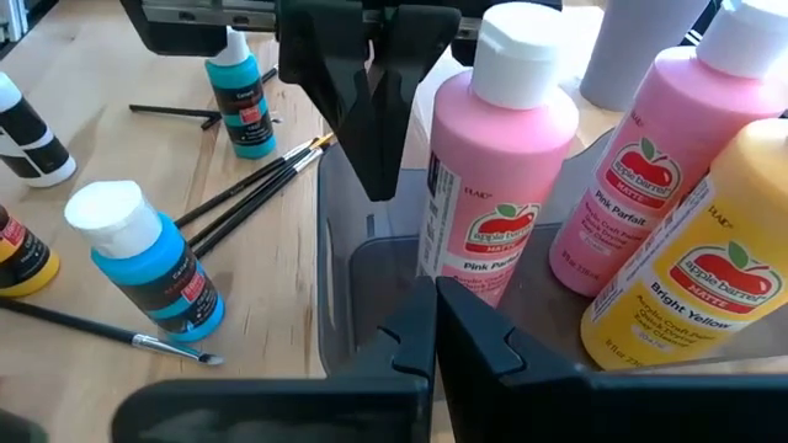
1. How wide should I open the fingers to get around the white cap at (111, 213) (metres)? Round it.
About 0.03 metres.
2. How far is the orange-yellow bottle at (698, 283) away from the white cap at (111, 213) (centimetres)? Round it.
About 22 centimetres.
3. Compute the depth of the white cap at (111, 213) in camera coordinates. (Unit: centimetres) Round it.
About 15 centimetres.
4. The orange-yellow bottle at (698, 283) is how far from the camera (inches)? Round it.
About 6 inches.
